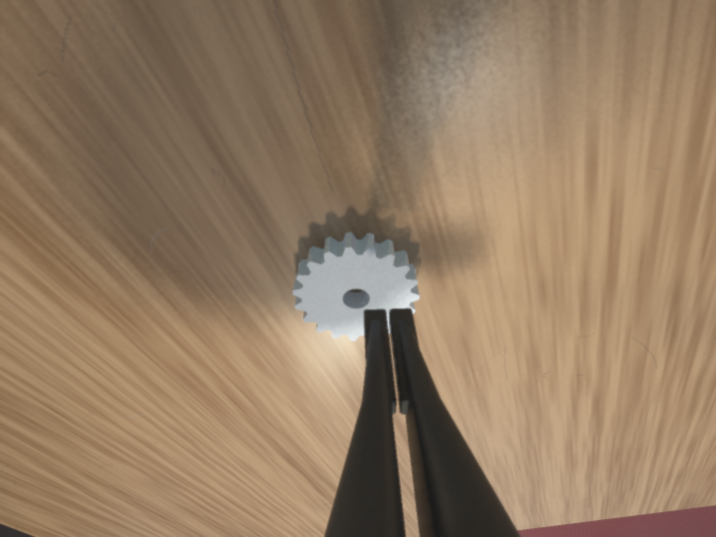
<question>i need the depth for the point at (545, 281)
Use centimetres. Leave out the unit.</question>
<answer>15.6</answer>
